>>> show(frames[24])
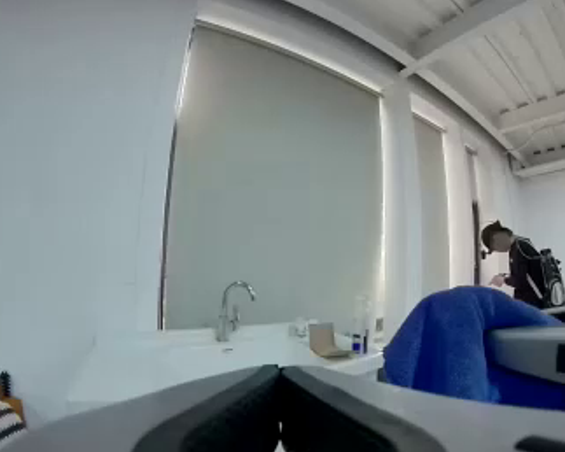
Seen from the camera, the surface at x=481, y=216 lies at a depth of 3.0 m.
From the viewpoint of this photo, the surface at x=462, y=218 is 2.7 m away.
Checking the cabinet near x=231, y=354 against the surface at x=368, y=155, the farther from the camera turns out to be the surface at x=368, y=155.
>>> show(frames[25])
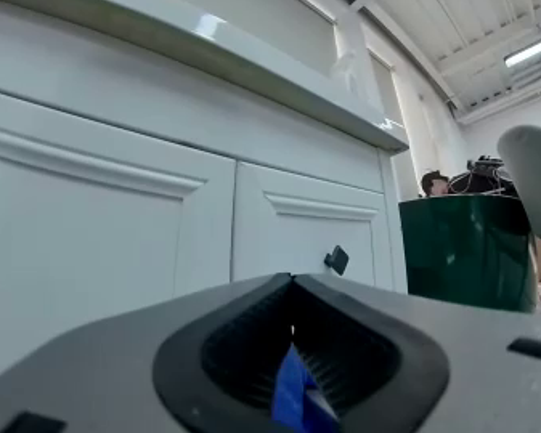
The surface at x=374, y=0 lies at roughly 1.6 m from the camera.
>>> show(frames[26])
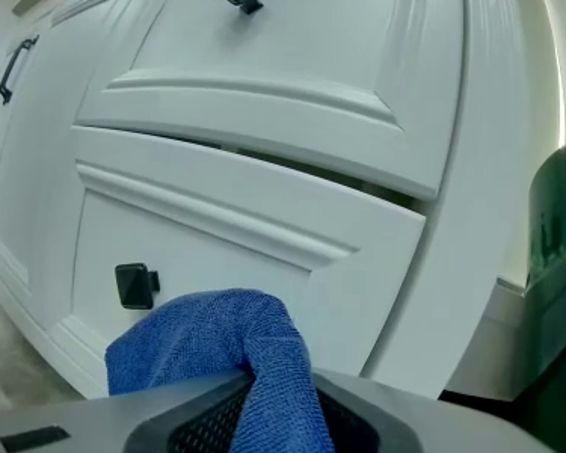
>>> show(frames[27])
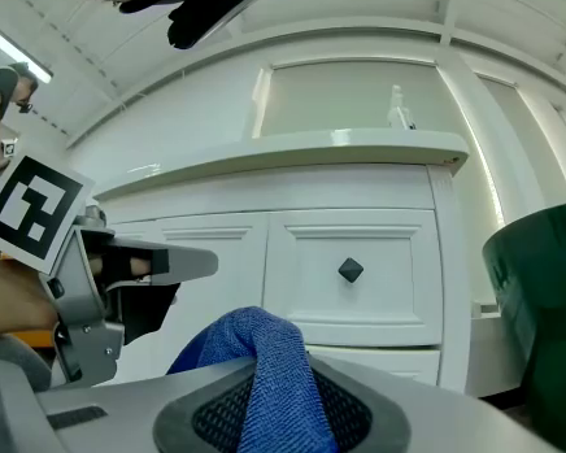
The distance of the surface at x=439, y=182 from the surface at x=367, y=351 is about 0.3 m.
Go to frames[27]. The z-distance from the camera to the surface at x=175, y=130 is 1.5 m.
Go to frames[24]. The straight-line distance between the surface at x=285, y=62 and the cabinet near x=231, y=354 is 1.9 m.
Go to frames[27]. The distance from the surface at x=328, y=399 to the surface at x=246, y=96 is 1.7 m.
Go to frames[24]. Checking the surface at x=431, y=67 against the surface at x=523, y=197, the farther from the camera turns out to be the surface at x=523, y=197.
